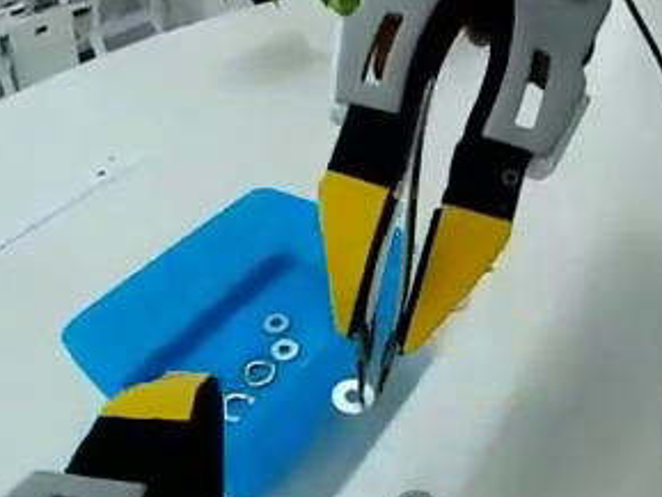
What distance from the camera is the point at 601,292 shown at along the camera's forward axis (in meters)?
0.272

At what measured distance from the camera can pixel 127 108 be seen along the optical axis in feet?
2.117

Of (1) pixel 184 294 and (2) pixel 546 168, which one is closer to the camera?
(2) pixel 546 168

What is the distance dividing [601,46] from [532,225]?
1.956 feet

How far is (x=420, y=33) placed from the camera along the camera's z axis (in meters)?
0.140

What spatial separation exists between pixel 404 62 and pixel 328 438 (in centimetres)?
17.6

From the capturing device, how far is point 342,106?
0.146 metres

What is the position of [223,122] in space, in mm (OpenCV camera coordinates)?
(-133, -144, 559)

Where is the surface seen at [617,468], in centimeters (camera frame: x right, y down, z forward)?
(12.3, 11.0, 18.1)

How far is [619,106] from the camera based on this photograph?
1.612 ft

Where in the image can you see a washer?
(351, 399)

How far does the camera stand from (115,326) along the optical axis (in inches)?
9.86

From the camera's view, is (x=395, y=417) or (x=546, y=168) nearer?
(x=546, y=168)

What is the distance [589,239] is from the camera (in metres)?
0.313

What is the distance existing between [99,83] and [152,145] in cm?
38.5

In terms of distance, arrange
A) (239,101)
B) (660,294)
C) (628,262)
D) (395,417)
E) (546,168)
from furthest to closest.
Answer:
(239,101) → (628,262) → (660,294) → (395,417) → (546,168)

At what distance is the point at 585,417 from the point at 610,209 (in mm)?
200

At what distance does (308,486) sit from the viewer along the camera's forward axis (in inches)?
8.18
